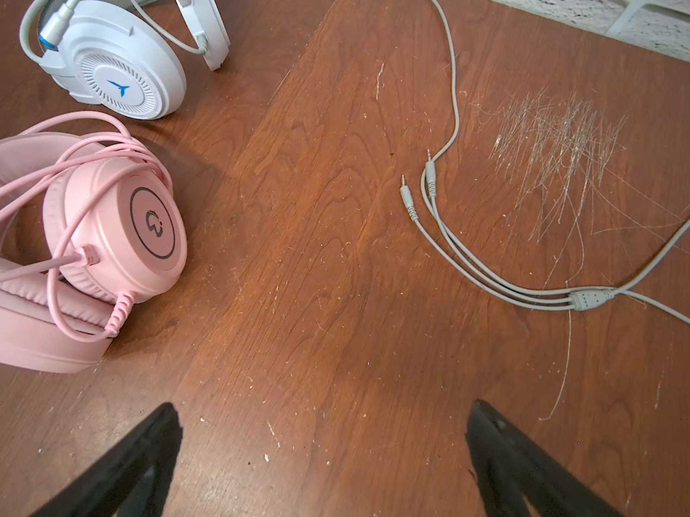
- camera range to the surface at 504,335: 10.3 in
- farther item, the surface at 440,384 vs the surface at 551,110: the surface at 551,110
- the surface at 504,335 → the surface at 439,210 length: 4.7 in
